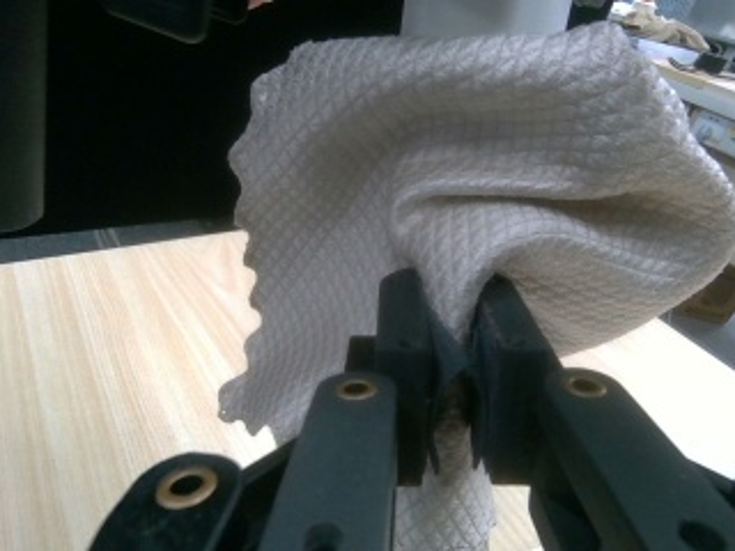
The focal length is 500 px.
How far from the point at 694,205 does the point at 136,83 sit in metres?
1.204

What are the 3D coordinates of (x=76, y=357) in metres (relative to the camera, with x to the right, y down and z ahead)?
(-0.178, 0.050, 0.316)

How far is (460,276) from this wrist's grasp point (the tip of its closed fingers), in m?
0.022

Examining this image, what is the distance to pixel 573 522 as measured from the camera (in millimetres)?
65

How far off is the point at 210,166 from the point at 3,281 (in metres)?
0.989

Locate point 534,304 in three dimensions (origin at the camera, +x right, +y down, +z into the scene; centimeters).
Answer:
(3.6, 0.6, 10.6)

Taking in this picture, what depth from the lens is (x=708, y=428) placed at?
36.0 cm

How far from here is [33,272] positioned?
0.371 meters

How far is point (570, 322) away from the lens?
4.43 inches

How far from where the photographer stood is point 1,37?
0.100 m

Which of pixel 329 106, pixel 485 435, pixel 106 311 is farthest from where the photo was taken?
pixel 106 311

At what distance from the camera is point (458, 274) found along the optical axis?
0.091 m

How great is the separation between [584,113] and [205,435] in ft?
0.871

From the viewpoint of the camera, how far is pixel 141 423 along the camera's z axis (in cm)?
28.4

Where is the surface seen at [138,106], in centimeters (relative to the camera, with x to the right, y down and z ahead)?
(-49.7, -36.9, 111.5)

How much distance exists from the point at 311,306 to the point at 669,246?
0.286 feet

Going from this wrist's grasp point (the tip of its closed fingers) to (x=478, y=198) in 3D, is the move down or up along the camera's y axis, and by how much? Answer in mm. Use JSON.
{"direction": "up", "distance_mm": 22}

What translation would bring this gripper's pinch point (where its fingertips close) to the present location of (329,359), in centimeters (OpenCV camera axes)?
(-2.5, 1.5, 2.1)

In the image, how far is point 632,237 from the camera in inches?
3.79

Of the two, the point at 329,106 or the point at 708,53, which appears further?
the point at 708,53

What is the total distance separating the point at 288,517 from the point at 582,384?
4.4 centimetres

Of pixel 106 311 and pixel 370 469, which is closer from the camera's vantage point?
pixel 370 469

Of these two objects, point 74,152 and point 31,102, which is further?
point 74,152

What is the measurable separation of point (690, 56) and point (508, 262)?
6.377 ft

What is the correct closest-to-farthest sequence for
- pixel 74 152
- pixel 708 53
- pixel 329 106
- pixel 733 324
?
1. pixel 329 106
2. pixel 74 152
3. pixel 708 53
4. pixel 733 324

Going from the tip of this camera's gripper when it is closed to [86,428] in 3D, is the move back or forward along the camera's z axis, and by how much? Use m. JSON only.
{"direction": "forward", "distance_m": 0.166}

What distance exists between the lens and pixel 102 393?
0.297 metres
